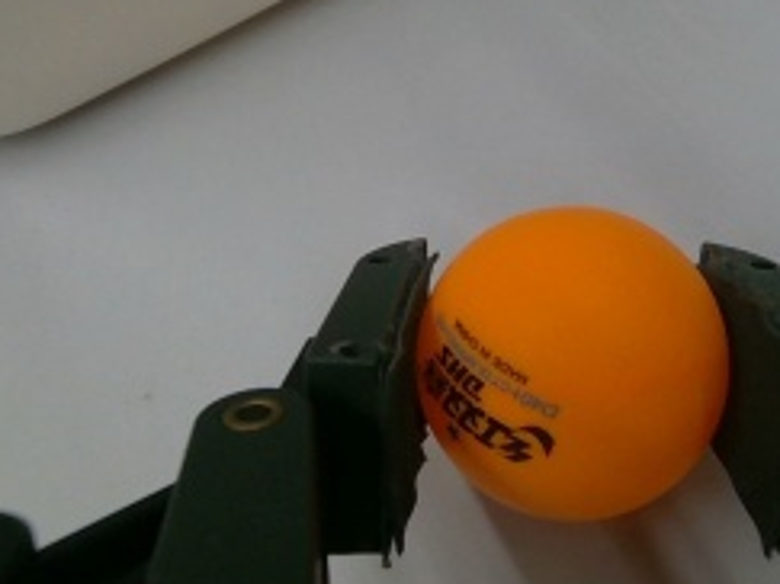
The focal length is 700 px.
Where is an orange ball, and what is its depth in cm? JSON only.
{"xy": [572, 332], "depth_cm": 6.4}
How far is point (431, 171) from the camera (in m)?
0.146
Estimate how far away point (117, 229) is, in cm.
14.7
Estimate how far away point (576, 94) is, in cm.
15.2
